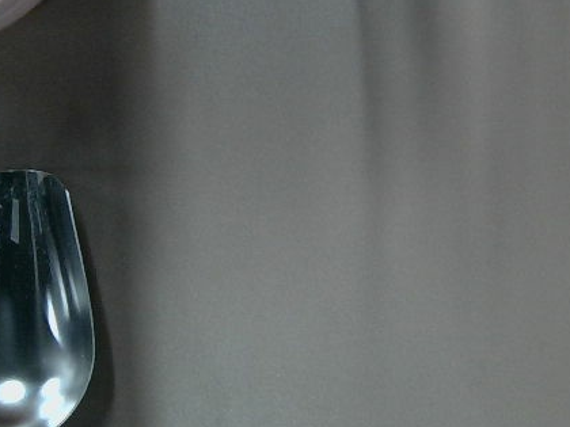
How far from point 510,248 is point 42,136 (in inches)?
10.77

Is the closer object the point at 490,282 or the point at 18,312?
the point at 18,312

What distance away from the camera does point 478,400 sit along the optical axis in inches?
14.35

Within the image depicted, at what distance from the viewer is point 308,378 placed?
36.0 centimetres

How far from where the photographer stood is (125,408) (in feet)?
1.166

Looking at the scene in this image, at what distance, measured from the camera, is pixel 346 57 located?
359 millimetres

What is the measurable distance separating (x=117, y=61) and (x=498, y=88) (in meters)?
0.215

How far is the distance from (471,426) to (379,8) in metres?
0.248

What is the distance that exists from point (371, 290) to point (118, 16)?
208 millimetres

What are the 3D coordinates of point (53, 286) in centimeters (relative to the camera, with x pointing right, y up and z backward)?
(-12.2, -3.9, -33.1)

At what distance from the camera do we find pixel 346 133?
0.359 metres

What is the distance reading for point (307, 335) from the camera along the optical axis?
1.181 feet

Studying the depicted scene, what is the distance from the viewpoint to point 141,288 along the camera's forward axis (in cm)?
35.5

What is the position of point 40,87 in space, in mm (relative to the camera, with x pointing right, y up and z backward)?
(-135, 69, -352)

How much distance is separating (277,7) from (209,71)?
5.2cm

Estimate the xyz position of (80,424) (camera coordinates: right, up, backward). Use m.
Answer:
(-0.117, -0.122, -0.354)

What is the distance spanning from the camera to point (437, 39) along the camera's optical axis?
1.184ft

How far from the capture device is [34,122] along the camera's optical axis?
1.154 ft

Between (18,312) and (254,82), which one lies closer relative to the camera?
(18,312)

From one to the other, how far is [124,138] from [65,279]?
0.084m
